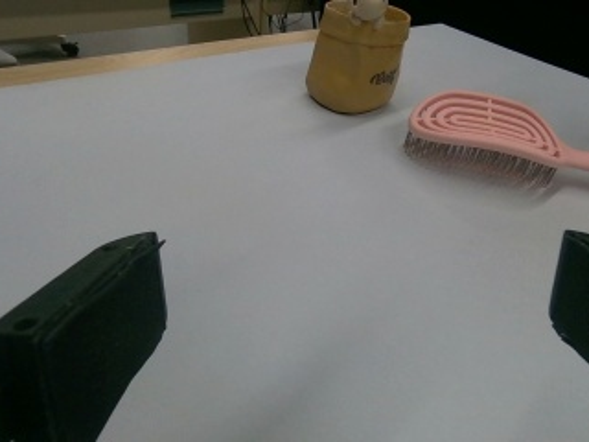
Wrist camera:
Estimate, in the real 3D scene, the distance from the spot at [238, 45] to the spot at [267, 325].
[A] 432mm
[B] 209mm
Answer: [A]
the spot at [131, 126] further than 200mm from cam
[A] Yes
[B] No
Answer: [A]
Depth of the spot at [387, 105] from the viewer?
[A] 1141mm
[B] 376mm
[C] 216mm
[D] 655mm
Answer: [B]
